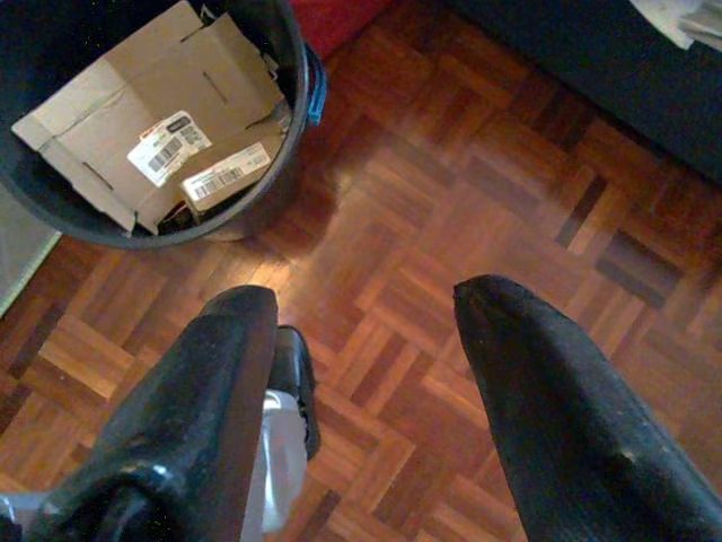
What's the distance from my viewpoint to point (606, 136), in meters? 0.677 m
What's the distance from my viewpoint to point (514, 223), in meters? 0.676 m
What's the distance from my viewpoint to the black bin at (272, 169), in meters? 0.395 m
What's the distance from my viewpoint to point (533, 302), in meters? 0.081 m
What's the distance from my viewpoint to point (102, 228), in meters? 0.418 m
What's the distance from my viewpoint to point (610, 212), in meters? 0.679 m
